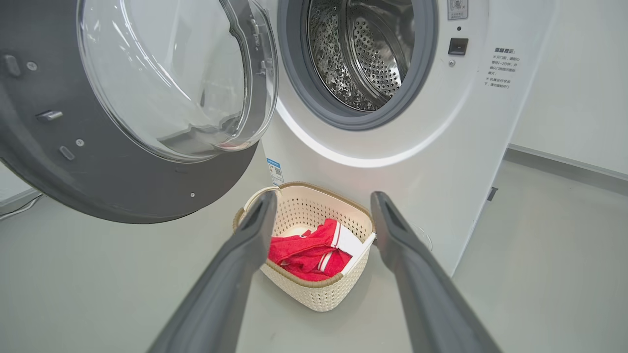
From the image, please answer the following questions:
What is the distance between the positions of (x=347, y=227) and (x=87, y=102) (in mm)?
487

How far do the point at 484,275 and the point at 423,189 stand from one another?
28.2 cm

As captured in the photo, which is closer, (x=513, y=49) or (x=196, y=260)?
(x=513, y=49)

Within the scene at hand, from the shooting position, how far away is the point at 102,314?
523 millimetres

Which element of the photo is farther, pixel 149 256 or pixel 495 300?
pixel 149 256

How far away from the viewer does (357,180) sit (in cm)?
53.9

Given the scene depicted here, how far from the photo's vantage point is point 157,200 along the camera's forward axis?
12.12 inches

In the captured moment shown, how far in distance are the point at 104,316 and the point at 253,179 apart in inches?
22.60

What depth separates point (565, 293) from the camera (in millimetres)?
477

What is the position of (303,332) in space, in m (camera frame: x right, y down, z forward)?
(-0.019, 0.270, 0.476)

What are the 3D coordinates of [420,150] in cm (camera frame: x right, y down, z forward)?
(18.4, -7.9, 40.8)

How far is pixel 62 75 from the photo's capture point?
0.650 ft

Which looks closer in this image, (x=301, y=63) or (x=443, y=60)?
(x=443, y=60)

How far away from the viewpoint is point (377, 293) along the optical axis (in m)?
0.53

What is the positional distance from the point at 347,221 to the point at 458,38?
0.39m

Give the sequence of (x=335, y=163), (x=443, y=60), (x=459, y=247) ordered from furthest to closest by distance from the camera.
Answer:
(x=335, y=163), (x=459, y=247), (x=443, y=60)

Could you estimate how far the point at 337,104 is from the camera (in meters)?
0.53

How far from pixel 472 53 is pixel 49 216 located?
1.30 m

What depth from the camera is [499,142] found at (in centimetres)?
32.5

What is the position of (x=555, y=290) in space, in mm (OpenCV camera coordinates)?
(518, 201, 487)

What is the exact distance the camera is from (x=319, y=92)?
1.810 ft

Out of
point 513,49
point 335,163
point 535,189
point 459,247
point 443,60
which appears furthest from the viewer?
point 535,189

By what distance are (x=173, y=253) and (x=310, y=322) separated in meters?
0.42
